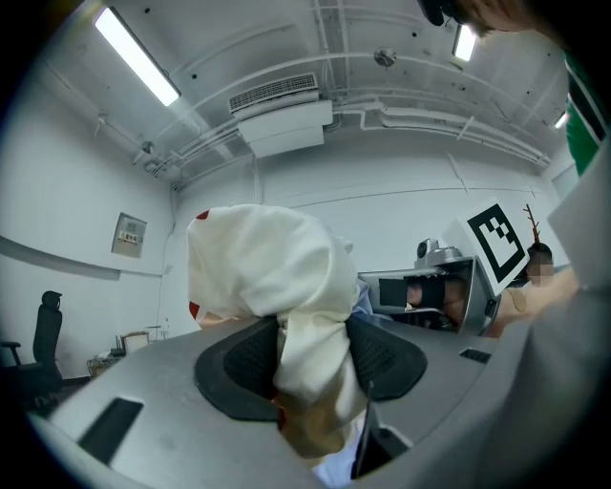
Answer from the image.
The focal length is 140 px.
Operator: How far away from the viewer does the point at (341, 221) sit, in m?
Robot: Its depth is about 1.393 meters.
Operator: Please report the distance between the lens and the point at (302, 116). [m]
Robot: 1.133 meters, roughly.
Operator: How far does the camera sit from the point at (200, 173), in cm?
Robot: It's roughly 187.2 centimeters from the lens.
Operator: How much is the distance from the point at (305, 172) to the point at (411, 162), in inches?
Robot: Estimated: 52.5 inches.
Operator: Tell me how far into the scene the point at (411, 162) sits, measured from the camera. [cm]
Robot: Around 141.4 centimeters.
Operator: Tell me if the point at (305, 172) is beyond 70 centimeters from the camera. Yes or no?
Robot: Yes.
